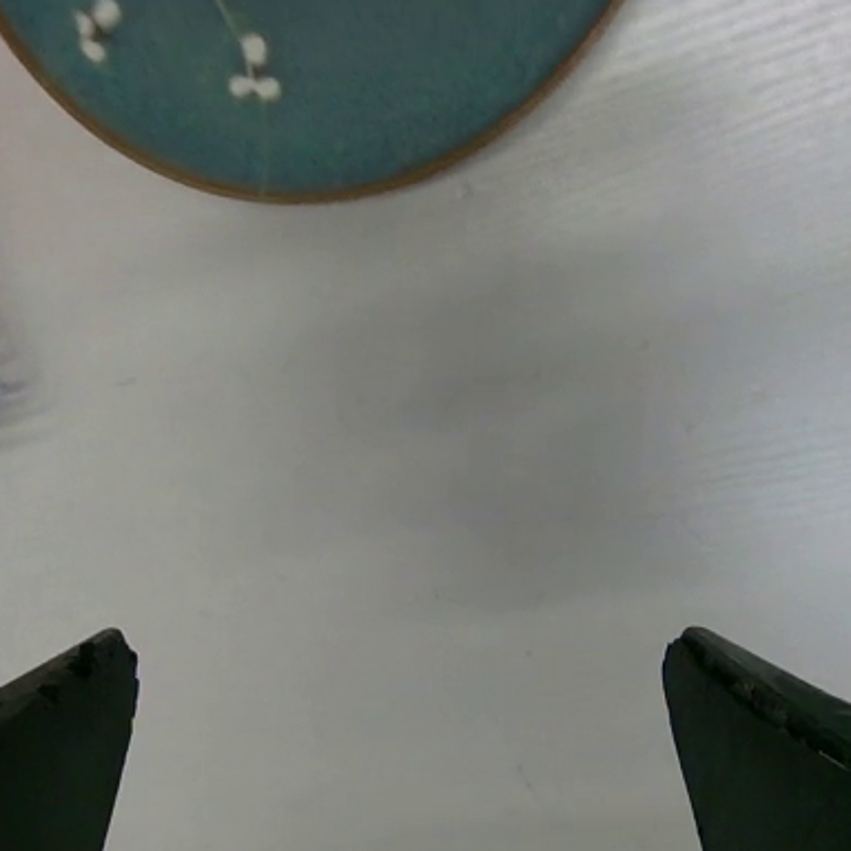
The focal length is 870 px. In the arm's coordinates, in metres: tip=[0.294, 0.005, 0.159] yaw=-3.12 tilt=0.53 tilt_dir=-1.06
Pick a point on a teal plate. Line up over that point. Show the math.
Teal plate: pixel (388, 72)
Spot straight below the gripper: (530, 399)
Offset right in the picture ≈ -0.039 m
Offset up in the picture ≈ 0.100 m
Picture right, in the arm's axes = (cos(yaw), sin(yaw)) = (cos(-3.12), sin(-3.12)) = (-1.000, -0.022)
Picture up, in the arm's axes = (-sin(yaw), cos(yaw)) = (0.022, -1.000)
Move = offset right × picture right + offset up × picture up = -0.039 × (-1.000, -0.022) + 0.100 × (0.022, -1.000) = (0.041, -0.099) m
New position = tip + move = (0.294, 0.005) + (0.041, -0.099) = (0.335, -0.094) m
Length of the move = √(0.041² + (-0.099)²) = 0.107 m
Lined up before moving (within 0.02 m)? 0.107 ≥ 0.02, so no
